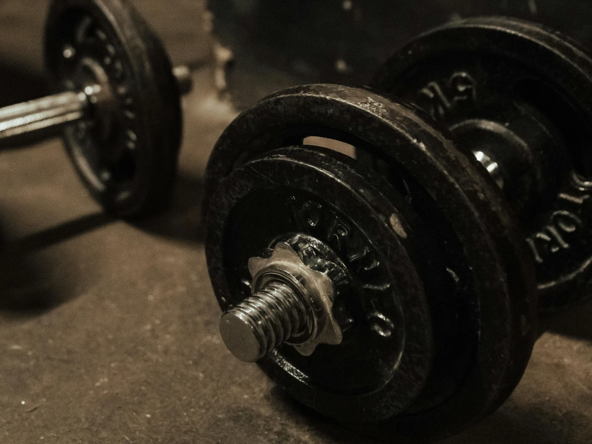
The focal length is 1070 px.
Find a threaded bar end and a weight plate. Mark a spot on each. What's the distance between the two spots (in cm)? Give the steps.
Threaded bar end: pixel (264, 321), depth ≈ 61.0 cm
Weight plate: pixel (419, 241), depth ≈ 58.6 cm
Gap across the image ≈ 9.6 cm
Depth gap = 61.0 - 58.6 = 2.4 cm
Total distance = √(gap across the image² + depth gap²) = √(9.6² + 2.4²) = 9.9 cm
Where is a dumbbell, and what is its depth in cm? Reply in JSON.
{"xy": [426, 223], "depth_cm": 60.1}
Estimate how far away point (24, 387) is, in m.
0.760
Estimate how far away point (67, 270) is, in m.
0.912
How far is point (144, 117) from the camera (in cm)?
88.5
